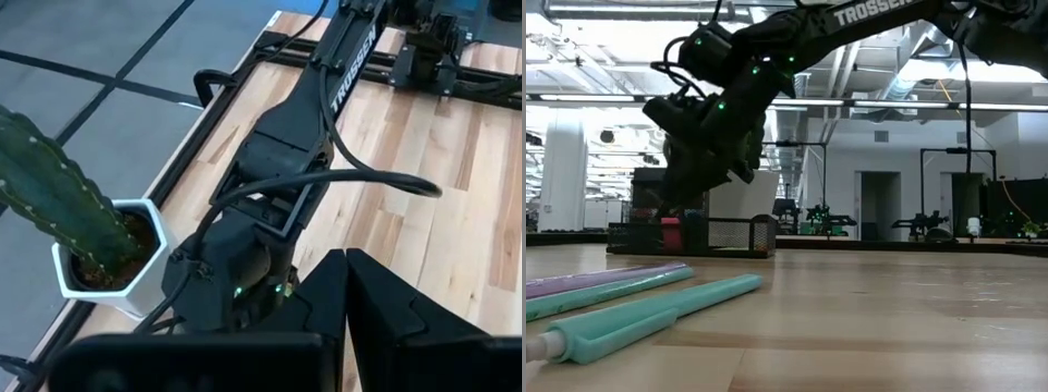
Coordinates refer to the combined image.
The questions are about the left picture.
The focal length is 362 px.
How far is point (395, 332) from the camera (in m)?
0.061
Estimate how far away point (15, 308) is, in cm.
146.8
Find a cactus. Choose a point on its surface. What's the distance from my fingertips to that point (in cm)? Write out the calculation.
Where the fingertips would meet: pixel (347, 266), depth: about 11.0 cm
Cactus: pixel (39, 190), depth: about 32.1 cm
Forward = object depth - fingertip depth = 32.1 - 11.0 = 21.1 cm
Right of the fingertips: about -25.8 cm
Down from the fingertips: about -3.0 cm
Total distance = sqrt(forward^2 + right^2 + down^2) = sqrt(21.1^2 + (-25.8)^2 + (-3.0)^2) = 33.5 cm
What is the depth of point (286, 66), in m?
0.807
